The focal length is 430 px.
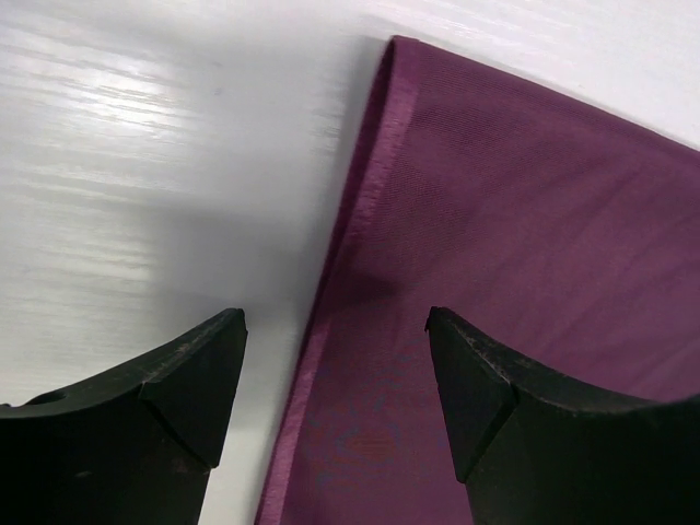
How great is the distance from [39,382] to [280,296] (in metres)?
0.084

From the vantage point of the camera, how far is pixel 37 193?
4.77 inches

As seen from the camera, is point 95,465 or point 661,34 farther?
point 661,34

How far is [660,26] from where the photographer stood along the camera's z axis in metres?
0.152

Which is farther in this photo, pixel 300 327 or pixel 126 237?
pixel 300 327

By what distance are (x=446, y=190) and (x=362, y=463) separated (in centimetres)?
12.1

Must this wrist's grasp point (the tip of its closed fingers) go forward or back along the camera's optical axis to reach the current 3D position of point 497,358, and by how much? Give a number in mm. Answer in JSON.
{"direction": "back", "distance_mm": 54}

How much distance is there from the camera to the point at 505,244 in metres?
0.166

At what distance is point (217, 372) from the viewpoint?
0.382 ft

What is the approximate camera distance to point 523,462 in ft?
0.225

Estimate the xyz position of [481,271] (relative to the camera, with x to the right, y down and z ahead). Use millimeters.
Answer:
(50, 1, 167)

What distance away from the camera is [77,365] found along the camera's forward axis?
0.142m

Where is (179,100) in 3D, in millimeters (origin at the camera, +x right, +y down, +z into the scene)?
(-50, -48, 122)

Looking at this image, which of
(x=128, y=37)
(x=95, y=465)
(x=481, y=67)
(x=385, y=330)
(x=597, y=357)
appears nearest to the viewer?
(x=95, y=465)

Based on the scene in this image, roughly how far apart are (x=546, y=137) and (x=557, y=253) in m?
0.048

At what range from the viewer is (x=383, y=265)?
15.6 centimetres

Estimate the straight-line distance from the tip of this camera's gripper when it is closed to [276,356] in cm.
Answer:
3.0

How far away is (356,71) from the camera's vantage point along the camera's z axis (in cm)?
13.2

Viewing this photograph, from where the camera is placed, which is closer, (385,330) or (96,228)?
(96,228)

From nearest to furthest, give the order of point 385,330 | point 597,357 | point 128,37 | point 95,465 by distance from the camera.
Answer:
point 95,465
point 128,37
point 385,330
point 597,357

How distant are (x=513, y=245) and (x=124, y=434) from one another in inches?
5.67

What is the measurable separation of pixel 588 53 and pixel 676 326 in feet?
0.463

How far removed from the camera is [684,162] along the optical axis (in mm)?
172

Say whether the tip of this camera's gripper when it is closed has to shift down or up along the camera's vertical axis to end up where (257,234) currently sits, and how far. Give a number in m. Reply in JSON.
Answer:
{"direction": "up", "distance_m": 0.027}

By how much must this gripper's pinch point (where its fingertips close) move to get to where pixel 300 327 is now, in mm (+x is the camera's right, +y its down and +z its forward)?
(-14, 5, 8)

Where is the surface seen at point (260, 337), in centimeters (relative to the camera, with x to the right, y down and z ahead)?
(-3.3, 2.5, 15.5)

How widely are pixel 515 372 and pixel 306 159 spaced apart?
0.089 m
